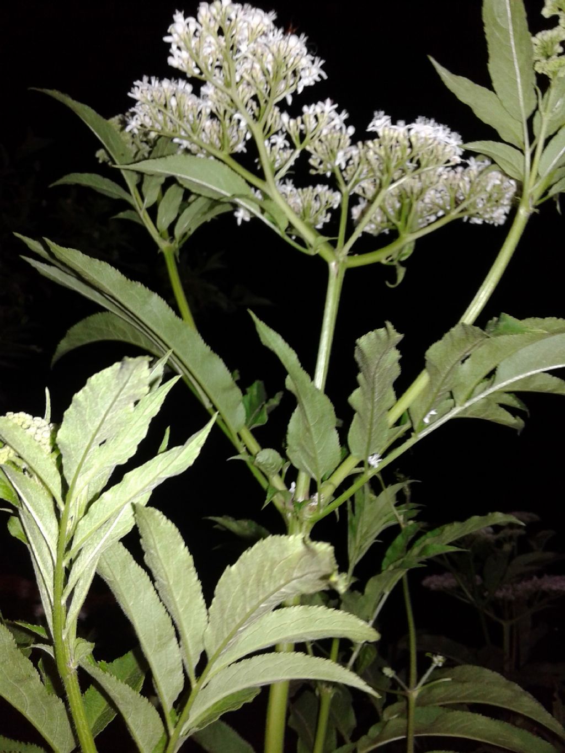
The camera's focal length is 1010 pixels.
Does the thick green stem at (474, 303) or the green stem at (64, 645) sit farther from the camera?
the thick green stem

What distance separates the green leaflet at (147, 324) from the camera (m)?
0.429 m

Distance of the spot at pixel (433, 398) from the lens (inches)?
17.0 in

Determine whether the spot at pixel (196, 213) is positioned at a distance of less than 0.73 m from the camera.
yes

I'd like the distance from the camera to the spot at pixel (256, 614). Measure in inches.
13.4 in

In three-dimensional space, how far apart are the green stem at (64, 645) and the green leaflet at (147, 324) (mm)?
148 mm

